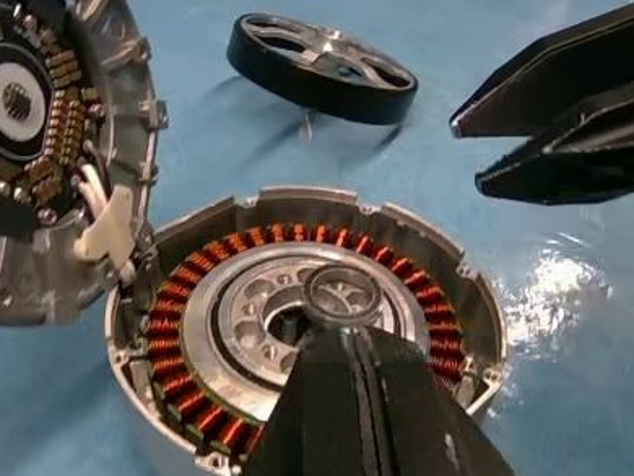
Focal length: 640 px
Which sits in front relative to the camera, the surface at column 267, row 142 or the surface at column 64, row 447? the surface at column 64, row 447
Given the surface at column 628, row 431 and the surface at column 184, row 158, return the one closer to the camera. the surface at column 628, row 431
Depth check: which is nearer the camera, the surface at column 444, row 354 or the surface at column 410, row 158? the surface at column 444, row 354
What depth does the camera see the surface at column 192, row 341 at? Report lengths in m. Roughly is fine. 0.15m
